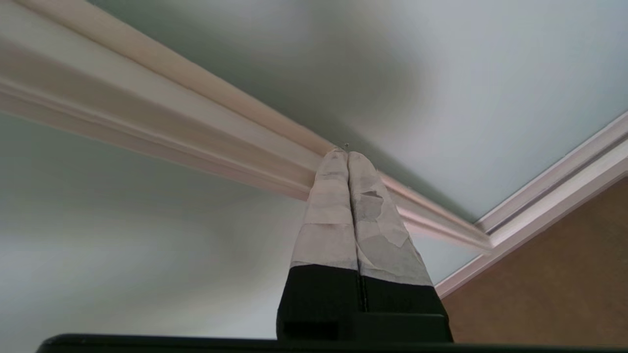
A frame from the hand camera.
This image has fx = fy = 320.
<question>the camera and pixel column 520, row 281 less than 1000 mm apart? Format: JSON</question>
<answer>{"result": true}</answer>
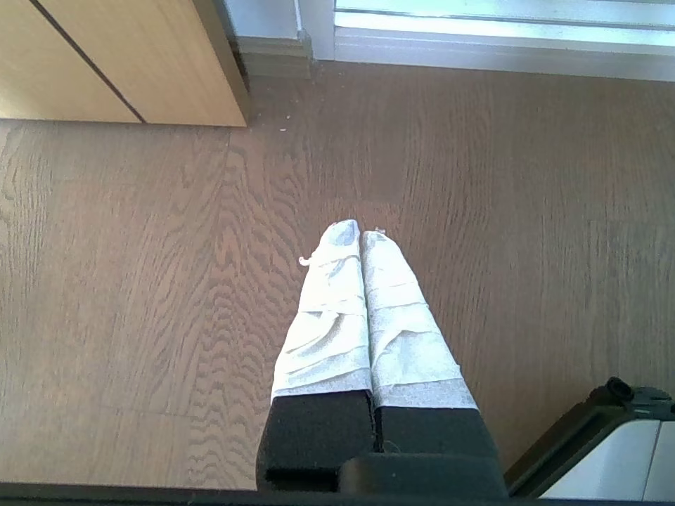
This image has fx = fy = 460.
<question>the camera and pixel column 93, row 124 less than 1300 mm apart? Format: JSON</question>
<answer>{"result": true}</answer>
